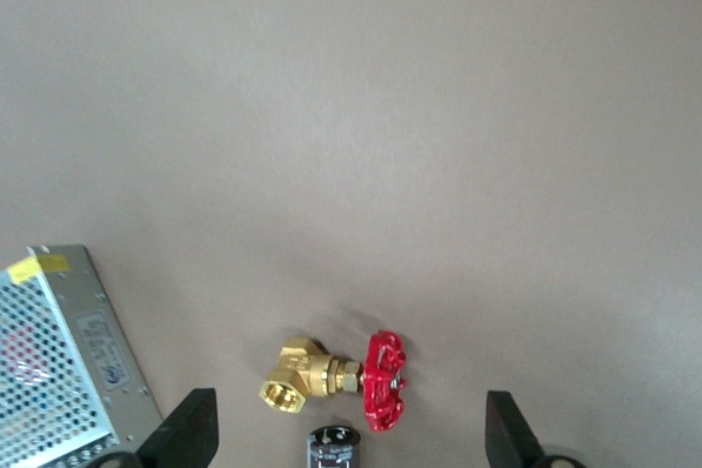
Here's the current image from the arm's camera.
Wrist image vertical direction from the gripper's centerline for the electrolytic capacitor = down
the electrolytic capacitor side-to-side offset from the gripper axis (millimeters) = 16 left
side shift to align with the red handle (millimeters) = 13 right
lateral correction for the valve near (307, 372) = left
